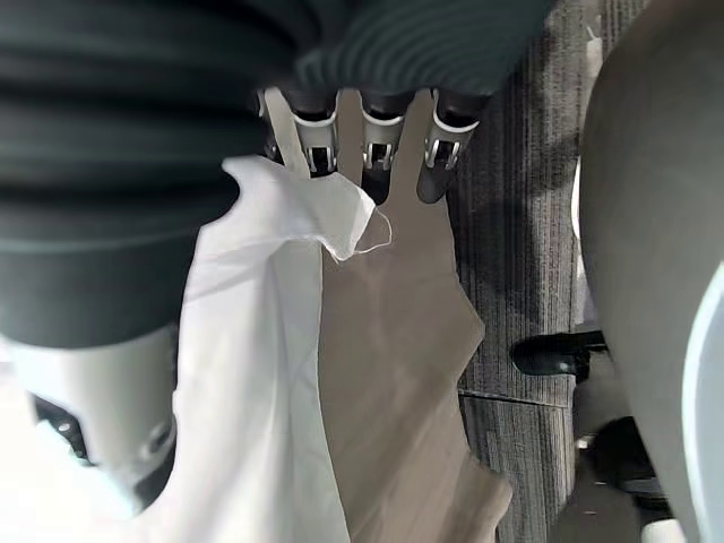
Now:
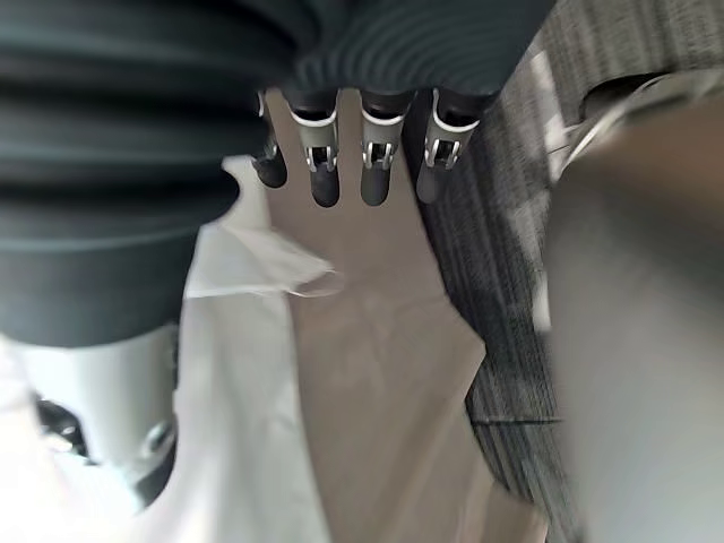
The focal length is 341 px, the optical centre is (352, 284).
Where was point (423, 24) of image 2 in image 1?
on the gripper
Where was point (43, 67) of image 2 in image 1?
on the gripper
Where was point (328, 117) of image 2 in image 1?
on the gripper
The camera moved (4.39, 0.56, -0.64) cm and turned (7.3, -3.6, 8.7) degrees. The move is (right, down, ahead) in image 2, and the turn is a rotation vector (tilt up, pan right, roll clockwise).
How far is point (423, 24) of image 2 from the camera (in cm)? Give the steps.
In image 1: it moves with the camera, so can't triangulate
Depth by eye ≈ 6.0 cm
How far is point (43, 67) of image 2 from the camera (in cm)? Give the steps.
In image 1: it moves with the camera, so can't triangulate
Depth by eye ≈ 3.8 cm
